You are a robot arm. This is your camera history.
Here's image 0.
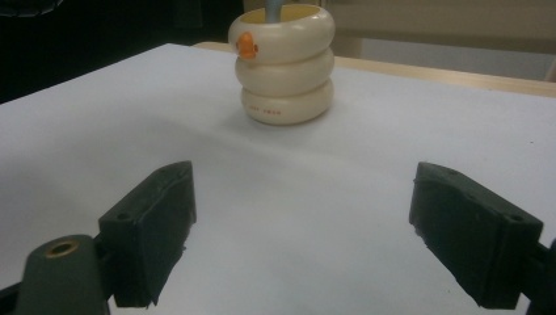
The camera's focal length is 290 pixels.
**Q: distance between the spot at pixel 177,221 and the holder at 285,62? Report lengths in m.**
0.207m

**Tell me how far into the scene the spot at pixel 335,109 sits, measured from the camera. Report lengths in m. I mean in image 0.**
0.315m

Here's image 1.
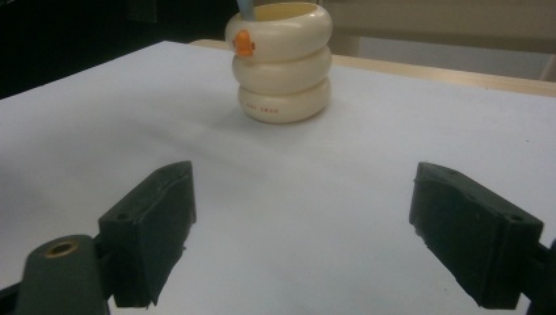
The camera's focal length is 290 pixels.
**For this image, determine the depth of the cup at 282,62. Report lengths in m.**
0.257m

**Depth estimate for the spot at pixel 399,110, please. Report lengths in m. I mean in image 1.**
0.298m

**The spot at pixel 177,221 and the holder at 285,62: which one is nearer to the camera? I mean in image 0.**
the spot at pixel 177,221

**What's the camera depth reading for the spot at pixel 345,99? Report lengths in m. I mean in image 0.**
0.333m

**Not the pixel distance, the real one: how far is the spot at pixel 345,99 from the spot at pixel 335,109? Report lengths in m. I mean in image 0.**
0.028m

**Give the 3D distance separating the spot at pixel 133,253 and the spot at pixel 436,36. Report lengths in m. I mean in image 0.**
1.733m

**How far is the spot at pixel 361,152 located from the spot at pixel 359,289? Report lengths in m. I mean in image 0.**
0.125m

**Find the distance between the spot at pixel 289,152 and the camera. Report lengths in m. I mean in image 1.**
0.260m

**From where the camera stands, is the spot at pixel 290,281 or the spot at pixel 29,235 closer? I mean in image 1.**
the spot at pixel 290,281

